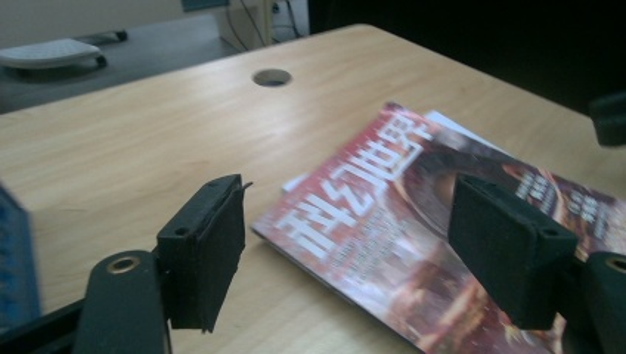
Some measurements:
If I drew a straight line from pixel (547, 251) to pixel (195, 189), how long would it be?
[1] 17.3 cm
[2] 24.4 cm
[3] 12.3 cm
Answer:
2
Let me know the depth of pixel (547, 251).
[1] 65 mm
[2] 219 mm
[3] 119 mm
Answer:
1
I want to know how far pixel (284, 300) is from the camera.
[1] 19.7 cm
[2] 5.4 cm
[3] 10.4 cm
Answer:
1
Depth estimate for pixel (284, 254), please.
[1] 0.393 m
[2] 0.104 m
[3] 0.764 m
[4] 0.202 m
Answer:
4
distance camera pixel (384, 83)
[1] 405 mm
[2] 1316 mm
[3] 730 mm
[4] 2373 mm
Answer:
1
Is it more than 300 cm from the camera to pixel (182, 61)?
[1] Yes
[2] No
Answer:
2
